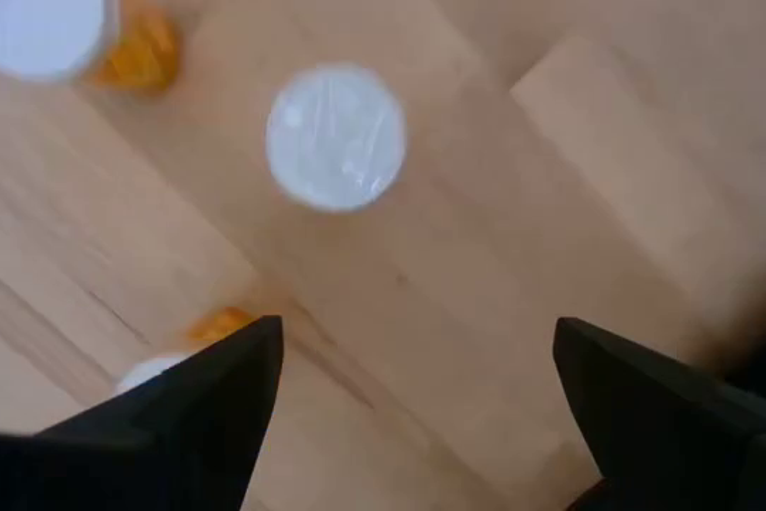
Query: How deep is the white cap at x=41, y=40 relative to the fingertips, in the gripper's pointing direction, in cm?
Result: 5.6 cm
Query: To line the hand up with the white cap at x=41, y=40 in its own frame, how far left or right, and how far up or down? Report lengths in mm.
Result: Left by 114 mm; up by 69 mm
